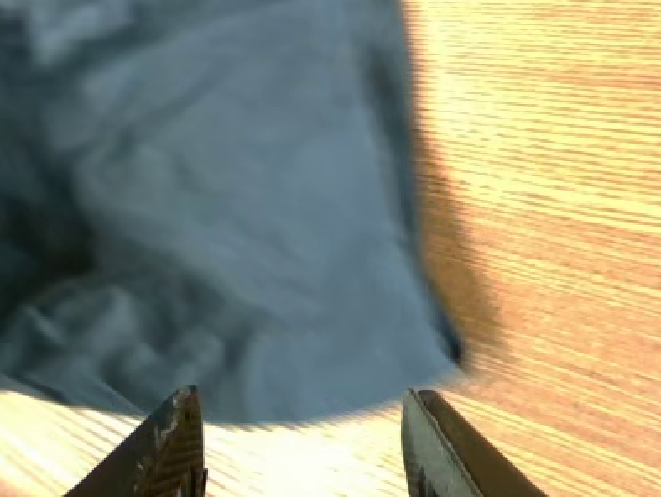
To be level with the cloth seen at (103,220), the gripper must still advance 22.5 centimeters.
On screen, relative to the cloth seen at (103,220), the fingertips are lower.
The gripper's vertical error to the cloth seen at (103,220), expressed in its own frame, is 7.0 centimeters down.
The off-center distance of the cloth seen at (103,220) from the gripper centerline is 13.0 centimeters left.
